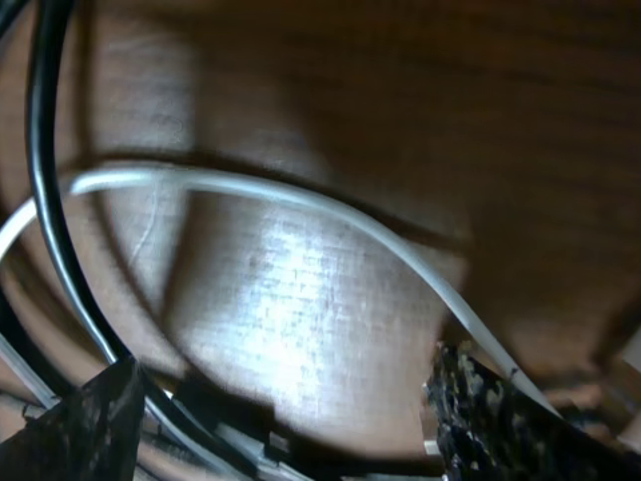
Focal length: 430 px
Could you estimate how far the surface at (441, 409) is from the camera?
It's roughly 9.4 cm from the lens.

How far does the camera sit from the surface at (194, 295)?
Roughly 9.8 cm from the viewpoint.

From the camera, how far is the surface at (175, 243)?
It's roughly 9.1 cm from the lens.

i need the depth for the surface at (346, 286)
About 9.4 cm from the camera.

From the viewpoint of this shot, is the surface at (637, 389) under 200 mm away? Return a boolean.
true

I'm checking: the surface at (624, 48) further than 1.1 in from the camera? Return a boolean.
true

